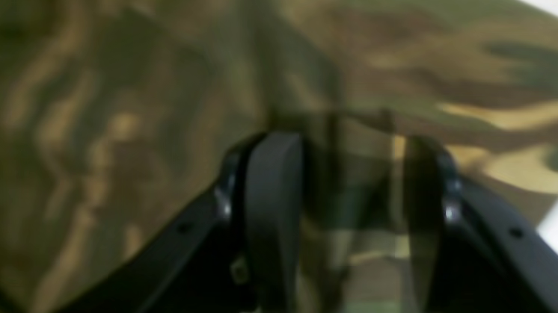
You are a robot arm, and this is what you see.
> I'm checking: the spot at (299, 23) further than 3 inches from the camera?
yes
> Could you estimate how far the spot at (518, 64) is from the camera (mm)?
approximately 115 millimetres
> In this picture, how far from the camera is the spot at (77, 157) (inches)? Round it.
approximately 7 inches
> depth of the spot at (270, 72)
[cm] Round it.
approximately 13 centimetres
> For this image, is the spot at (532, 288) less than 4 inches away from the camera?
yes
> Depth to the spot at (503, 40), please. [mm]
approximately 116 millimetres
